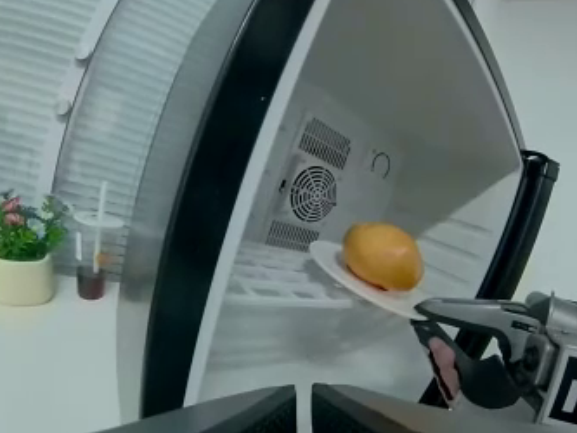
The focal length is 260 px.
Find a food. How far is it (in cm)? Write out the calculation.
Pixel: (382, 253)
Opposite edges: (343, 257), (420, 257)
Apparent size = 420 − 343 = 77 px
True size ≈ 7.7 cm
Distance from the camera = focal length × true size / apparent size = 260 × 7.7 / 77 = 26.0 cm
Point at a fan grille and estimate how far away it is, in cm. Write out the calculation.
Pixel: (316, 186)
Opposite edges: (312, 167), (312, 220)
Apparent size = 220 − 167 = 53 px
True size ≈ 7.8 cm
Distance from the camera = focal length × true size / apparent size = 260 × 7.8 / 53 = 38.3 cm
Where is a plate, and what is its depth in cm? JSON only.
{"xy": [319, 252], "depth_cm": 28.1}
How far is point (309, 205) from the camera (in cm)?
37.2
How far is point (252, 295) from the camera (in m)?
0.17
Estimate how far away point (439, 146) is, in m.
0.36
